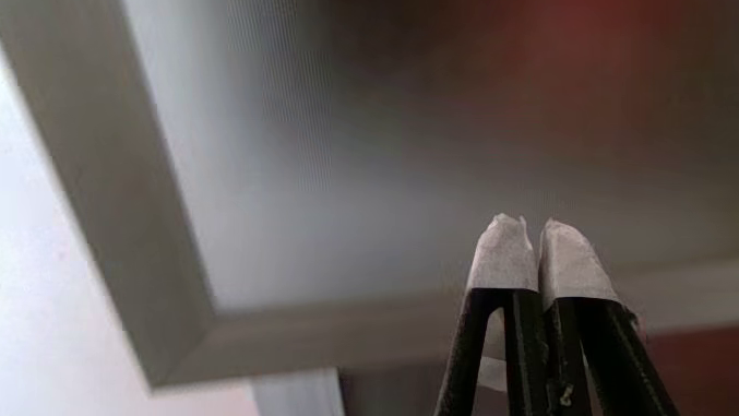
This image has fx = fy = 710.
point 59,332 / point 81,363 distance (inches): 2.2
point 1,113 / point 71,397 distance (inches): 17.6
point 47,238 / point 727,348 distance (inches): 28.2
point 727,348 range from camera (inches): 15.9
depth separation point 724,392 to point 1,113 (inches): 12.6
camera depth of point 71,397 (inches): 40.0
sensor-to-point 59,332 distance (inches): 36.7
point 81,363 camera distance (inches): 37.8
